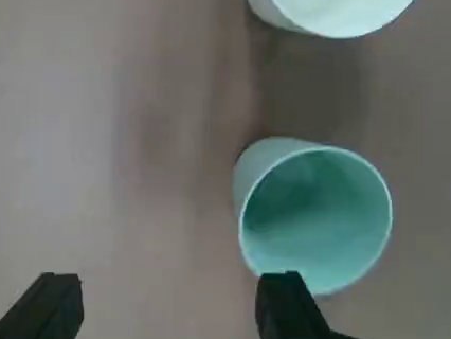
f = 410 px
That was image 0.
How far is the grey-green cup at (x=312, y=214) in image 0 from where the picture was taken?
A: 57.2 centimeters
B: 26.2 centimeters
B

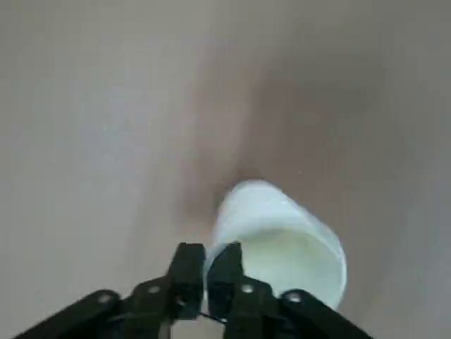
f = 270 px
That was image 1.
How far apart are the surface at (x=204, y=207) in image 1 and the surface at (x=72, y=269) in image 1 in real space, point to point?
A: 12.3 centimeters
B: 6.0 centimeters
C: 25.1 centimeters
A

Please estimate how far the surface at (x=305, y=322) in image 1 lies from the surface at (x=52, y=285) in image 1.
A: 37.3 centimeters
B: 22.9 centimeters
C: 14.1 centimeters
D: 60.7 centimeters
B

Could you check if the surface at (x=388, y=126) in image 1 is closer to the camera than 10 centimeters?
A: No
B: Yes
A

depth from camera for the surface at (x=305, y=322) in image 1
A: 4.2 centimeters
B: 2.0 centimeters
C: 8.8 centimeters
C

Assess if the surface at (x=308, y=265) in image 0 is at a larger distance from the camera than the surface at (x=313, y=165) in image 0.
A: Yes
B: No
B

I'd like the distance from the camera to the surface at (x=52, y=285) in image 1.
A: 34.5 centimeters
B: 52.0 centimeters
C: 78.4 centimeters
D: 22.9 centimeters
D

